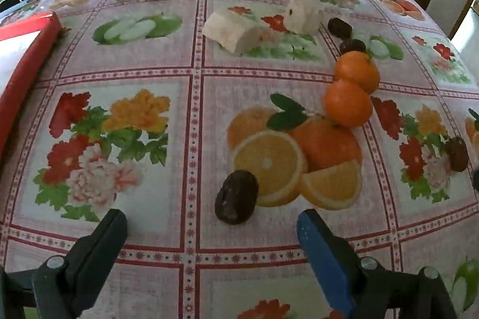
Which half of the photo should I crop off to keep the part of the red tray at (12, 109), right or left?
right
If this photo were cropped to just its right half, would most of the red tray at (12, 109) survive the crop?
no
